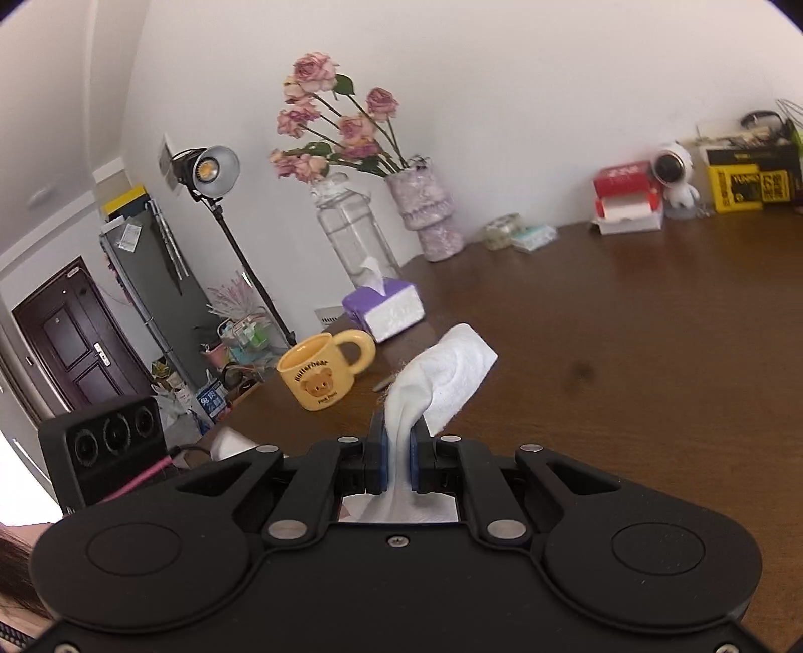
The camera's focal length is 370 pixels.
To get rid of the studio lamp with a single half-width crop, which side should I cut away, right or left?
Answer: Left
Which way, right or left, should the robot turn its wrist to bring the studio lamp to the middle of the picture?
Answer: Left
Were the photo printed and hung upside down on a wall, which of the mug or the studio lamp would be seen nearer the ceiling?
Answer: The mug
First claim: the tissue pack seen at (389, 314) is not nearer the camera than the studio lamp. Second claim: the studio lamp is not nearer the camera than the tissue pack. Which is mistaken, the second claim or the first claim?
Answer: The first claim
